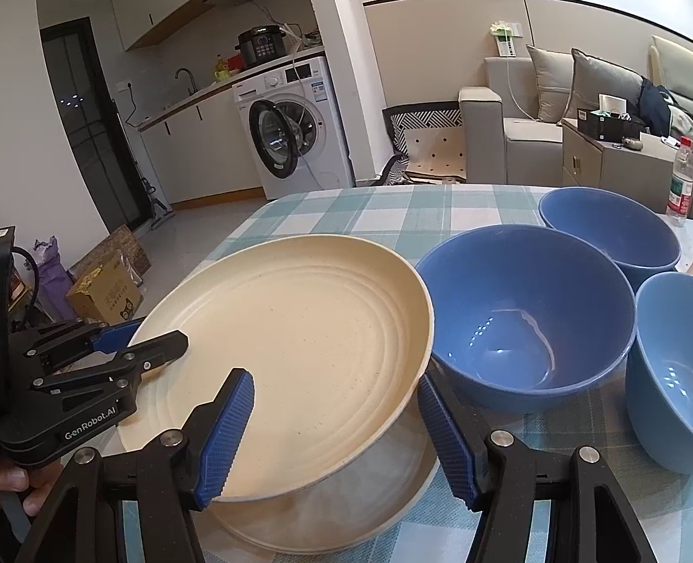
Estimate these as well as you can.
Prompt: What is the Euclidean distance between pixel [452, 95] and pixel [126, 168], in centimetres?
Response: approximately 257.5 centimeters

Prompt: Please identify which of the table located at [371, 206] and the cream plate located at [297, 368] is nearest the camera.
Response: the cream plate

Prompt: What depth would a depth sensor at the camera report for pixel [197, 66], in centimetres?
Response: approximately 207.1 centimeters

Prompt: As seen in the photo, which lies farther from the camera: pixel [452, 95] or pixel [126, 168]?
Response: pixel [126, 168]

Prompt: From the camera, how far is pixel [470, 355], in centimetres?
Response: approximately 23.7 centimeters

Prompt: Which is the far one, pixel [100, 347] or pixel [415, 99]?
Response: pixel [415, 99]

